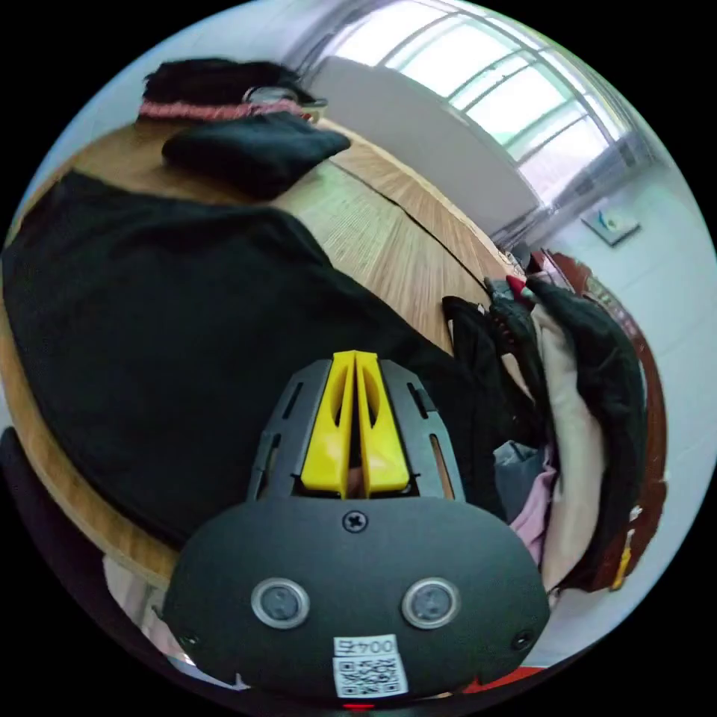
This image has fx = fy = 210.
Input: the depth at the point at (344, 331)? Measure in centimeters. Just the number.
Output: 22.2
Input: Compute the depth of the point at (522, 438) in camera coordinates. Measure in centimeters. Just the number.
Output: 35.5
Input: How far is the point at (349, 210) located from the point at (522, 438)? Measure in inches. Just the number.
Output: 23.3
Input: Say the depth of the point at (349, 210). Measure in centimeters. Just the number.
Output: 34.8
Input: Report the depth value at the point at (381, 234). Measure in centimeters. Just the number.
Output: 36.9
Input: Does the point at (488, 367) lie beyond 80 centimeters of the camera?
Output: No
